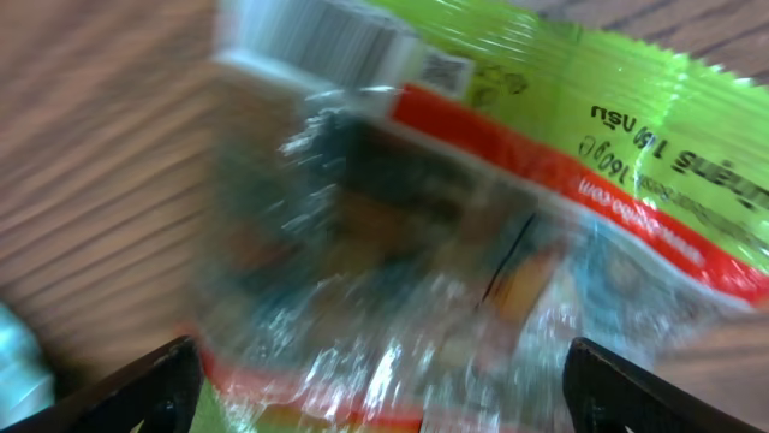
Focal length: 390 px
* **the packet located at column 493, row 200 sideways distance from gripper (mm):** right by 30
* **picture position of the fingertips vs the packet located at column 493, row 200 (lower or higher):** lower
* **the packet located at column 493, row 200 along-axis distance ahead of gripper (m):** 0.025
